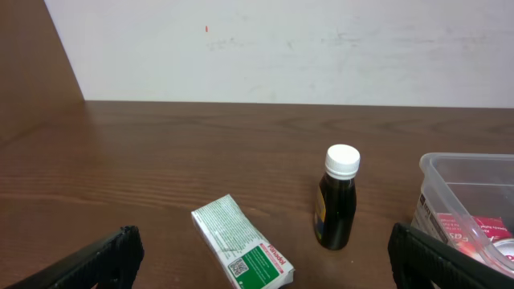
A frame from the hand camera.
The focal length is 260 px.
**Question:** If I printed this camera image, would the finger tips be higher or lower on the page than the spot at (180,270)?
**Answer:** higher

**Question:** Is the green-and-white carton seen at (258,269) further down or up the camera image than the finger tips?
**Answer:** down

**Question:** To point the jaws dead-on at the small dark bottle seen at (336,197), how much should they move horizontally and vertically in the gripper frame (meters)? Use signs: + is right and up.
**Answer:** (+0.072, -0.079)

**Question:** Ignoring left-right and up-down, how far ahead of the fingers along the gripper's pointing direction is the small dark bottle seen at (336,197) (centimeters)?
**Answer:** 12.5

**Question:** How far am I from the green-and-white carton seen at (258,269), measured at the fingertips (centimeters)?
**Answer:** 15.3

